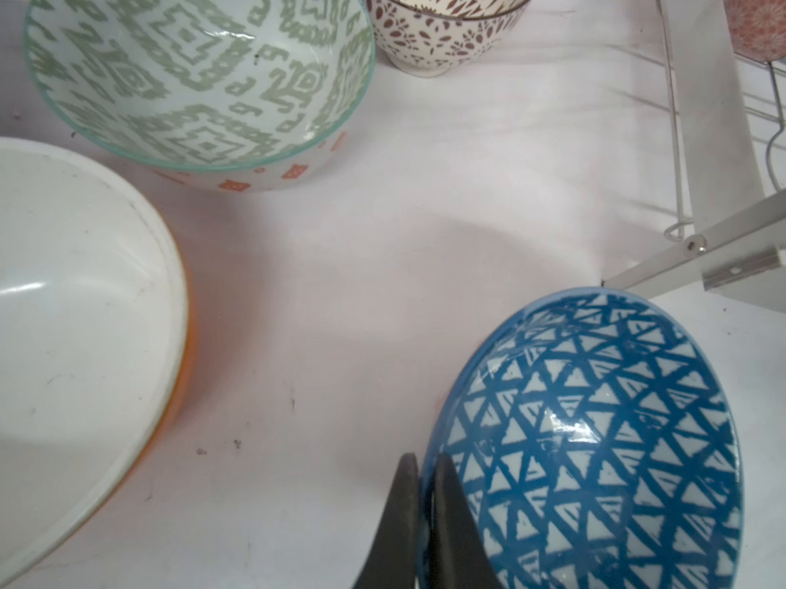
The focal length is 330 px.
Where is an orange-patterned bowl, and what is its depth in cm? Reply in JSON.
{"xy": [79, 334], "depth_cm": 13.7}
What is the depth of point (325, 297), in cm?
16.0
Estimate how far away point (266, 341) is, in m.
0.150
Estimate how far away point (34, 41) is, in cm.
11.3
